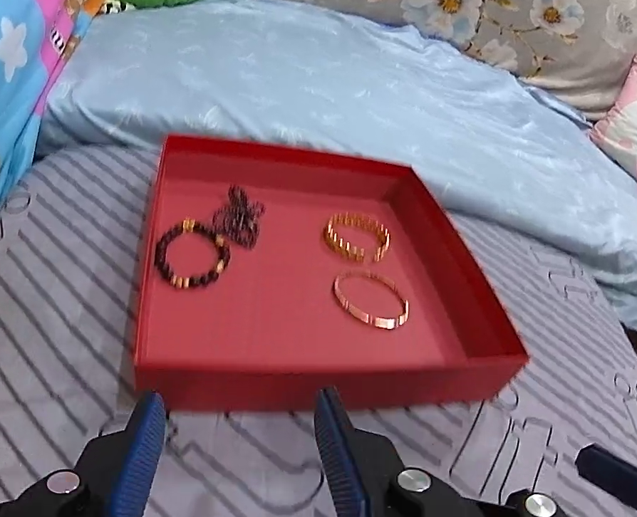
**Question:** Of the surface at (191, 413) and the surface at (290, 246), which sits deeper in the scene?
**Answer:** The surface at (290, 246)

**Question:** Looking at this photo, what's the depth of the surface at (223, 419)? Roughly is fine.
**Answer:** 23 cm

**Question:** I'm trying to tell which is farther from the camera, the surface at (276, 67) or the surface at (301, 351).
**Answer:** The surface at (276, 67)

